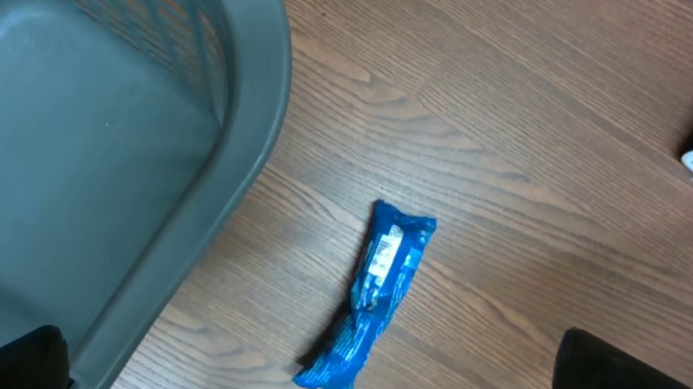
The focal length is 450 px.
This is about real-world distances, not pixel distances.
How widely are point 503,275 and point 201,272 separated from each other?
0.294m

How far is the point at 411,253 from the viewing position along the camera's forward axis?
1.368 feet

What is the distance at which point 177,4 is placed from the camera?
0.192 meters

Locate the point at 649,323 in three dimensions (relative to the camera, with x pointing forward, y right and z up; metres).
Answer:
(0.481, 0.308, -0.132)

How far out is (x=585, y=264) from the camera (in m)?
0.470

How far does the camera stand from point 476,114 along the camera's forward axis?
0.452 meters

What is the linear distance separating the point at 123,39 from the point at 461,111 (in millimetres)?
317

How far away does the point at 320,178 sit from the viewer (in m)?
0.430

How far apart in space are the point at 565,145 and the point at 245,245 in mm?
331

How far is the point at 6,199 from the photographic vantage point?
1.244ft

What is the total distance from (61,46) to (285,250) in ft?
0.900

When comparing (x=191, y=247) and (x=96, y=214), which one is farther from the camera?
(x=96, y=214)

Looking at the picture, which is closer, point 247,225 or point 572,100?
point 247,225

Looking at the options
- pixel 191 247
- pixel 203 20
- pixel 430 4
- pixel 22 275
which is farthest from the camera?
pixel 430 4

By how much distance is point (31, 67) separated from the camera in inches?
14.96

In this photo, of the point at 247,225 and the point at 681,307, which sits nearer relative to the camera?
the point at 247,225

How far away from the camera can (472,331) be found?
17.89 inches

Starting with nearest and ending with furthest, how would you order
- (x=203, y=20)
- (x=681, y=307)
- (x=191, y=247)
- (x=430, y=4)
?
(x=191, y=247) < (x=203, y=20) < (x=430, y=4) < (x=681, y=307)

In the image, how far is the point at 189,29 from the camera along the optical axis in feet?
0.701

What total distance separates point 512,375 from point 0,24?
581 mm

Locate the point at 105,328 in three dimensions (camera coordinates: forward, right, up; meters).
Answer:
(0.143, -0.080, -0.045)

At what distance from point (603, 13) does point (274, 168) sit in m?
0.365

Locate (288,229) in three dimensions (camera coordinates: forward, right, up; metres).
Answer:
(0.427, -0.055, -0.034)
